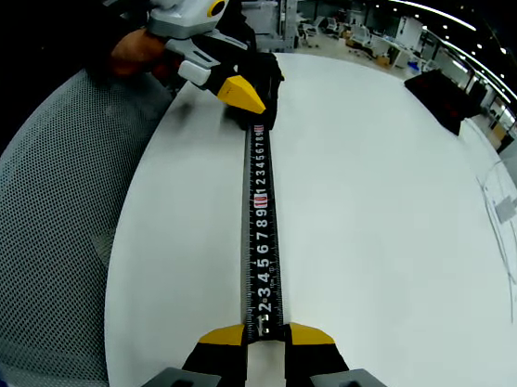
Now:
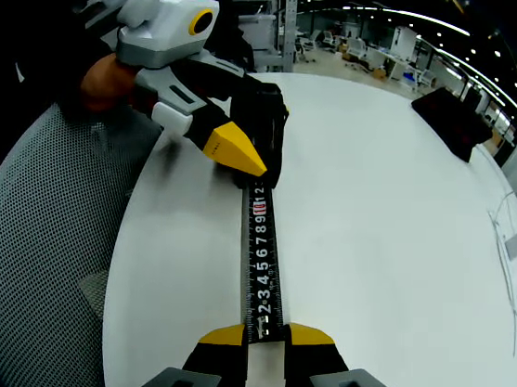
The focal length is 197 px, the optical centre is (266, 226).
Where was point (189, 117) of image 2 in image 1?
[208, 71]
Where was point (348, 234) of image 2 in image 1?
[334, 166]
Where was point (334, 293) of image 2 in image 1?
[323, 207]
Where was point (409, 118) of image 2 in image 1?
[403, 97]
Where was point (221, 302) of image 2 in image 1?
[225, 211]
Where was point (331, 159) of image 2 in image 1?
[322, 115]
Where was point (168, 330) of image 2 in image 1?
[176, 239]
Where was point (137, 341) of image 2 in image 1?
[145, 254]
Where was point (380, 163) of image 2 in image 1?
[366, 122]
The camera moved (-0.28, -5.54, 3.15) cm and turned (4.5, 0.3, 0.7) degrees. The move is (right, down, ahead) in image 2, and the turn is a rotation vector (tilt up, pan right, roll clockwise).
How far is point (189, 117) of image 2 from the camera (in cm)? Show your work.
Same point in image 1: (208, 71)
Lens distortion: too large to triangulate
Estimated depth ≈ 11.8 cm
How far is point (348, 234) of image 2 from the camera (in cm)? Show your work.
Same point in image 1: (334, 166)
Lens distortion: too large to triangulate
Estimated depth ≈ 16.3 cm
